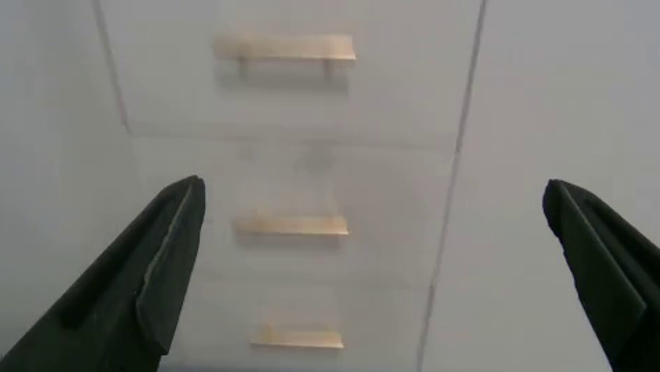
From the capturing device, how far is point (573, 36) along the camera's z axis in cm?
46.4

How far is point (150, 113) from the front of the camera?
53.8cm

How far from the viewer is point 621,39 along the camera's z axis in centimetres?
46.3

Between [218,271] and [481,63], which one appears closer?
[481,63]

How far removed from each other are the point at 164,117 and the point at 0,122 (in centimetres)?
20.1

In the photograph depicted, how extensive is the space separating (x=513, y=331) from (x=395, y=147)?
0.39 metres

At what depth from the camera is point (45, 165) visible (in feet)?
1.92

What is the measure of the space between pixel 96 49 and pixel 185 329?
0.46 meters

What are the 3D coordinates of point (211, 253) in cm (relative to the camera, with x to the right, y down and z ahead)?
(-16.9, 9.7, 65.1)

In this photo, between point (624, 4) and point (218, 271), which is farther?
point (218, 271)

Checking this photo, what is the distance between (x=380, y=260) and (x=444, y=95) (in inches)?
10.06

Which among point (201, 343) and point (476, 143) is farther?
point (201, 343)

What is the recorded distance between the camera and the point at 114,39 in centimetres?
49.3

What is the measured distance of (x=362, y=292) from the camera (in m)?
0.68

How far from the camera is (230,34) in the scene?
48.3 centimetres

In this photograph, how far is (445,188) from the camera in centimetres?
57.4

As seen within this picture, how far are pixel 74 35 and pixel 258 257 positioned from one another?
0.35 metres

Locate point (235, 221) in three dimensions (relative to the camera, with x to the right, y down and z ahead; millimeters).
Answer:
(-129, 49, 619)

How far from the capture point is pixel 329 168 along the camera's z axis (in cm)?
56.7

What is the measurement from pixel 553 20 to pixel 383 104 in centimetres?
19.3

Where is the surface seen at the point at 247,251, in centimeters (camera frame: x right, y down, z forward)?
(-11.7, 9.5, 64.9)
